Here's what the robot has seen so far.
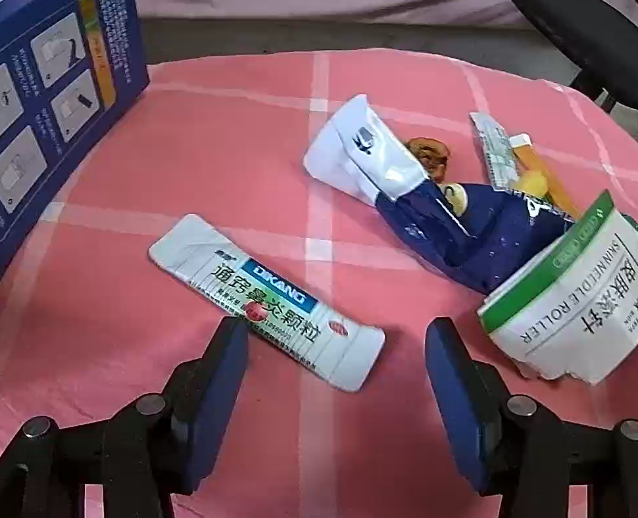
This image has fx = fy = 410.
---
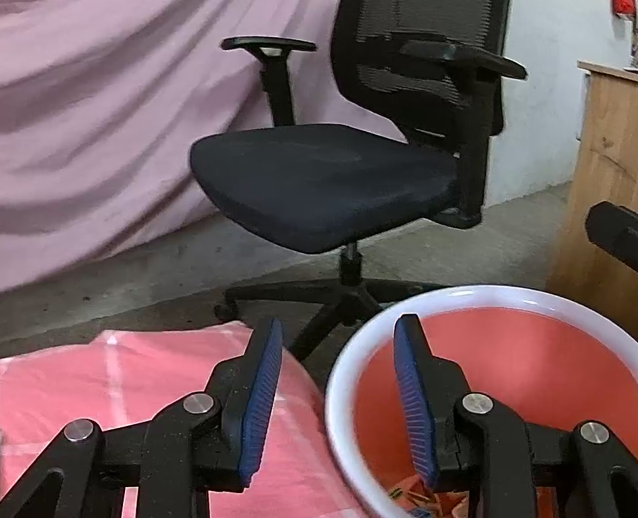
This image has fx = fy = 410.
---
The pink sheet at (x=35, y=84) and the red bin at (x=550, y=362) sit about 1.017 m from each other.
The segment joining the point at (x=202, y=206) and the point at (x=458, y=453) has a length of 0.989 m.
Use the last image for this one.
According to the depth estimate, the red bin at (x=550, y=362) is 0.344 m from the camera.
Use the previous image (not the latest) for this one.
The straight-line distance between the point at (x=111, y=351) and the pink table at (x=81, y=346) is 0.011 m.
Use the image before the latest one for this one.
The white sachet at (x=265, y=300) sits 0.128 m from the camera.
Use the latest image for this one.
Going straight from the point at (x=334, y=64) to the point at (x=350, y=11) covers 0.134 m.
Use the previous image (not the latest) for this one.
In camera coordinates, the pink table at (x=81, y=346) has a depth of 0.108 m.
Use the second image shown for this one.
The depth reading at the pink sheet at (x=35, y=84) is 0.653 m.
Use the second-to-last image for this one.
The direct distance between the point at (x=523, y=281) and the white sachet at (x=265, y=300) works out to 0.084 m.
